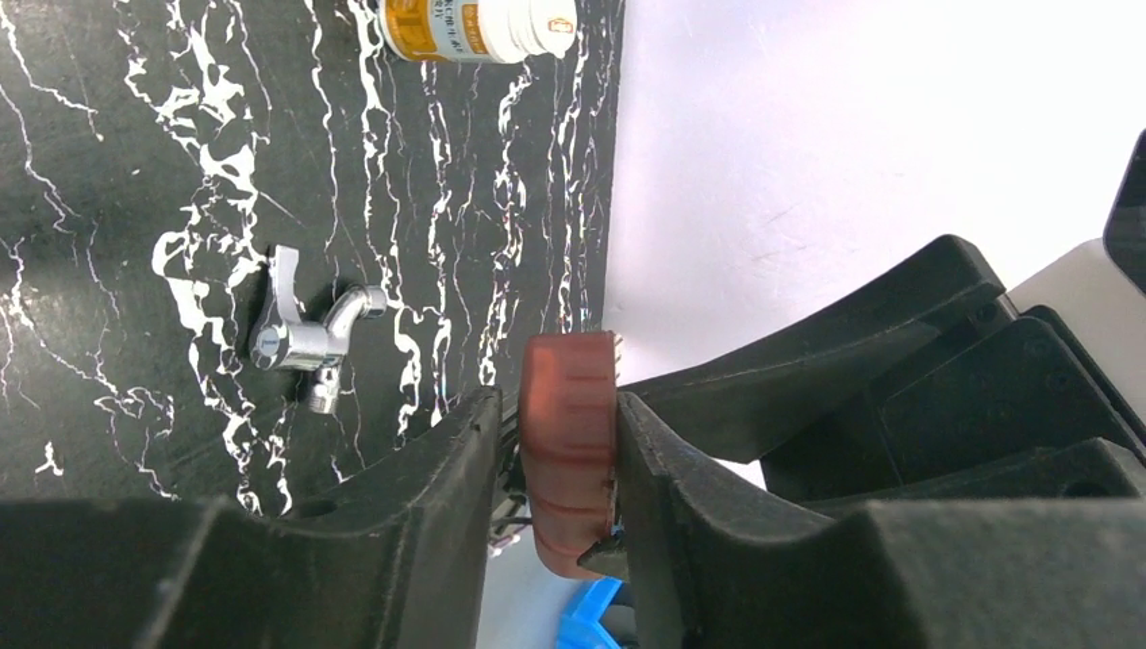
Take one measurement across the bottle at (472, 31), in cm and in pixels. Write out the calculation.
True size ≈ 11.6 cm
Edge pixels: (383, 31), (576, 31)
Size in pixels = 576 − 383 = 193 px
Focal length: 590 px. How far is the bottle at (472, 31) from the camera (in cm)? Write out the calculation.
Distance = focal length × true size / size in pixels = 590 × 11.6 / 193 = 35.5 cm
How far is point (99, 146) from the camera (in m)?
0.231
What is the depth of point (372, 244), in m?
0.377
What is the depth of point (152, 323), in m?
0.264
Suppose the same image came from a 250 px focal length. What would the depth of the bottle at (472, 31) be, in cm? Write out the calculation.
Distance = focal length × true size / size in pixels = 250 × 11.6 / 193 = 15.0 cm
